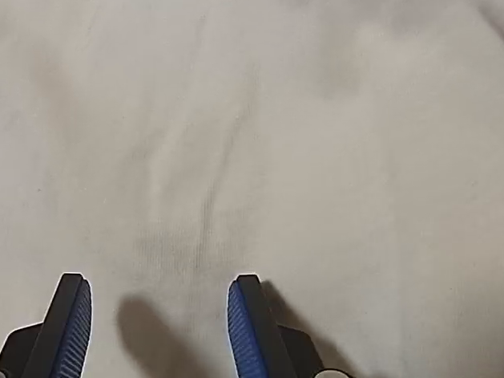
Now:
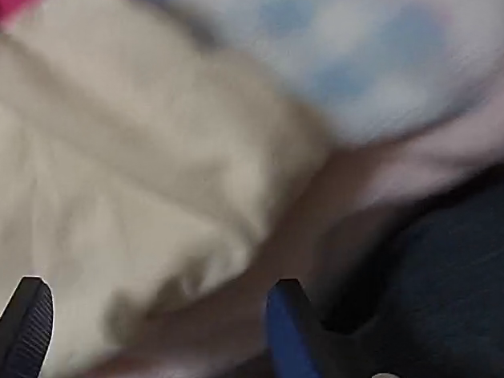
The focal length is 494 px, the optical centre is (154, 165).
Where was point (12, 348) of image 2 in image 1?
on the gripper
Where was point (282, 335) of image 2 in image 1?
on the gripper
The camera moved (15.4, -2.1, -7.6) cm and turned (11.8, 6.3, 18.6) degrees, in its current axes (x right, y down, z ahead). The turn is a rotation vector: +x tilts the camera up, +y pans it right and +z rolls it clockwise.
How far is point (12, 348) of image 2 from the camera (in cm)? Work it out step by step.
Same point in image 1: it moves with the camera, so can't triangulate
Estimated depth ~ 8.2 cm
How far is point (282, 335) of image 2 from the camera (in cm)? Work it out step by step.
Same point in image 1: it moves with the camera, so can't triangulate
Estimated depth ~ 9.3 cm
